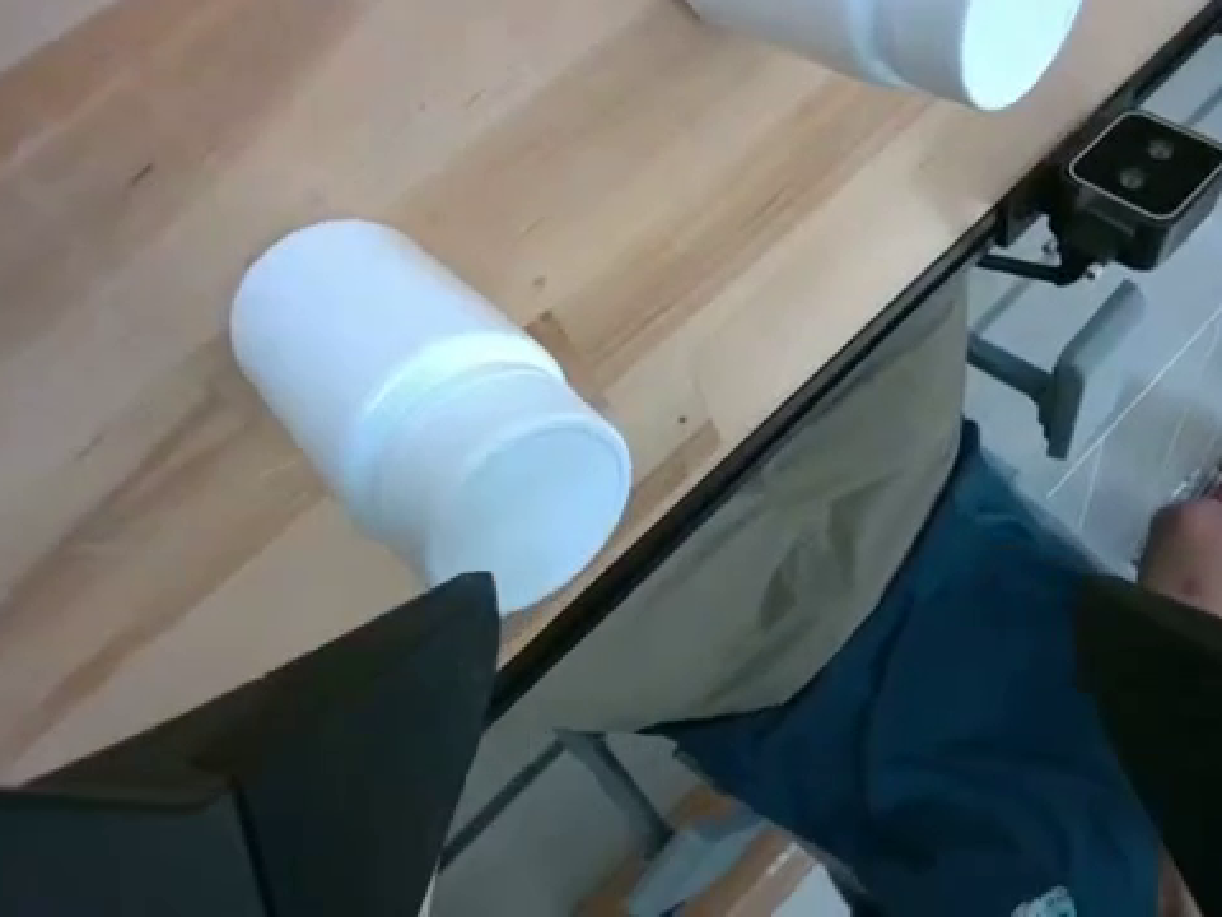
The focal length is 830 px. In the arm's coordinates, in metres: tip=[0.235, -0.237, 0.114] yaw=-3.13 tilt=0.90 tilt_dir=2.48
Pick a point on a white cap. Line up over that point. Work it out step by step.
White cap: pixel (469, 459)
Where the gripper would land: (597, 447)
Error right in the picture ≈ -0.019 m
Error up in the picture ≈ 0.010 m
Picture right, in the arm's axes = (cos(yaw), sin(yaw)) = (cos(-3.13), sin(-3.13)) = (-1.000, -0.012)
Picture up, in the arm's axes = (-sin(yaw), cos(yaw)) = (0.012, -1.000)
Move = error right * picture right + error up * picture up = -0.019 * (-1.000, -0.012) + 0.010 * (0.012, -1.000) = (0.019, -0.010) m
New position = tip + move = (0.235, -0.237) + (0.019, -0.010) = (0.254, -0.247) m
Distance to move = sqrt(0.019^2 + (-0.010)^2) = 0.021 m
Lined up before the move (within 0.02 m)? 0.021 >= 0.02, so no
